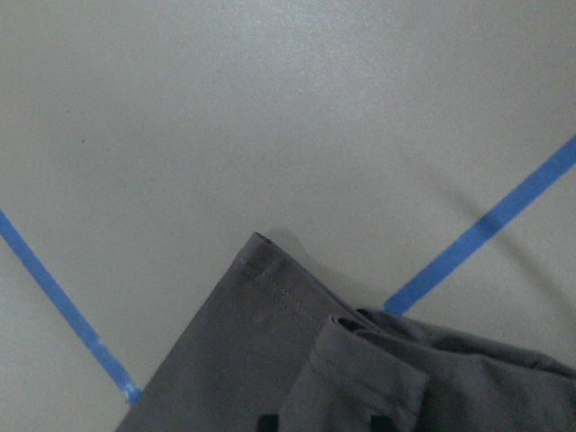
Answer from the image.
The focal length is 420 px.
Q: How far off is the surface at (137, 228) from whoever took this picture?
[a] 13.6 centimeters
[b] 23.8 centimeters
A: b
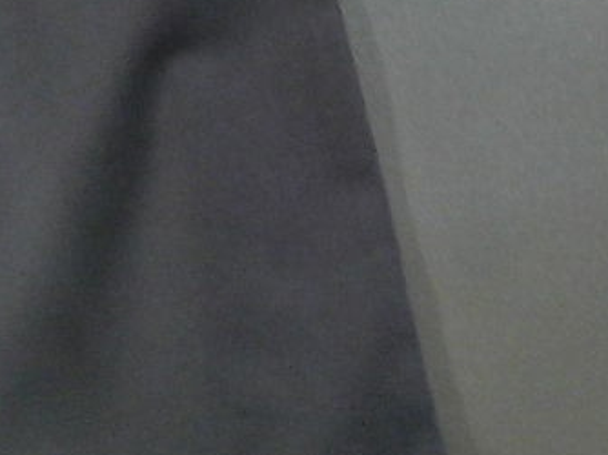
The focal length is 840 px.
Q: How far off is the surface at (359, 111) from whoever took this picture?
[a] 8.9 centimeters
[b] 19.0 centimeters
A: b
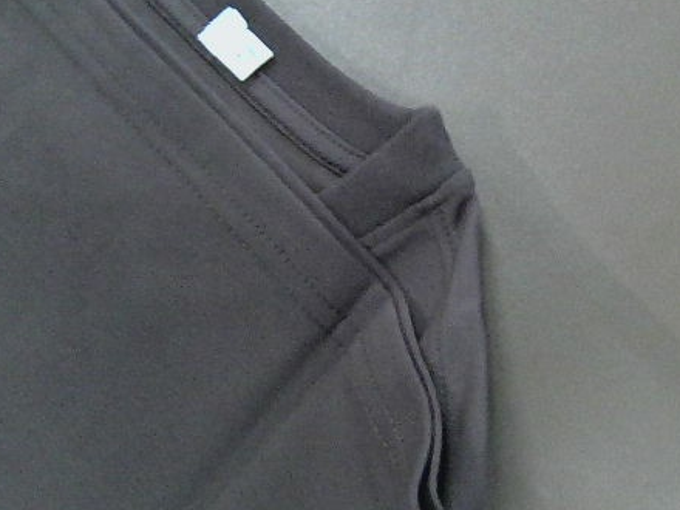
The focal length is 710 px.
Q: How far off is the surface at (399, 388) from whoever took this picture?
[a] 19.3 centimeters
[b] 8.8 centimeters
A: a
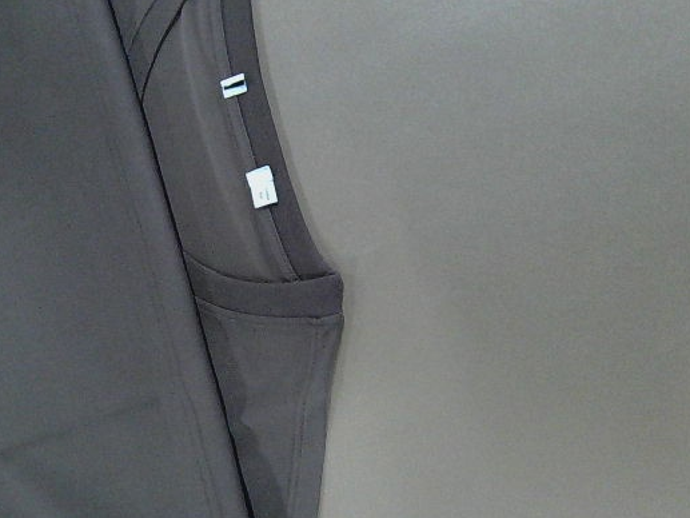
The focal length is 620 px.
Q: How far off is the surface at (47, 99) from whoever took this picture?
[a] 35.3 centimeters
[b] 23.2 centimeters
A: a
